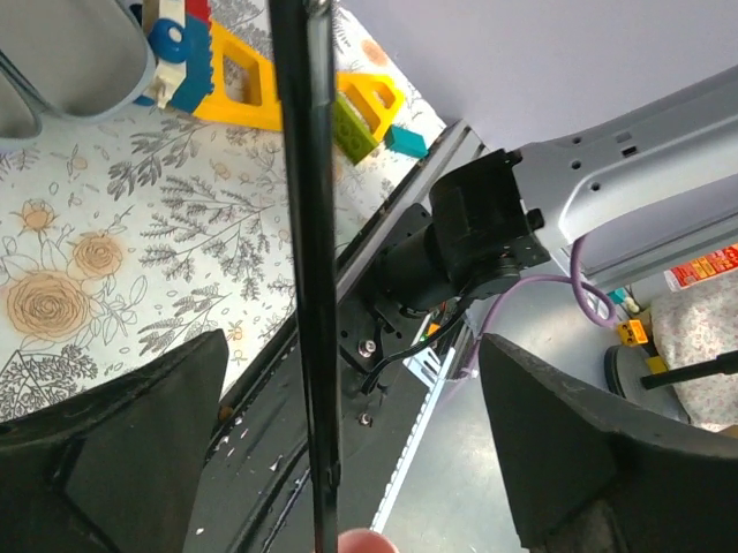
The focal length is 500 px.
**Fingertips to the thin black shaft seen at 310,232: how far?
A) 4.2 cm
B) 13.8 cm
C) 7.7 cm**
C) 7.7 cm

